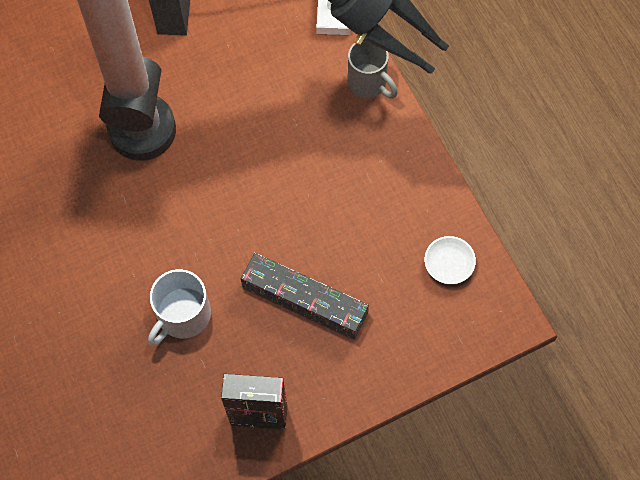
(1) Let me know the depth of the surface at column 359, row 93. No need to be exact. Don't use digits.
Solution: two hundred six centimetres
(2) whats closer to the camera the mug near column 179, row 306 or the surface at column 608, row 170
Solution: the mug near column 179, row 306
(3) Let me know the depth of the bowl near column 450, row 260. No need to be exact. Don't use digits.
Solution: one hundred ninety-six centimetres
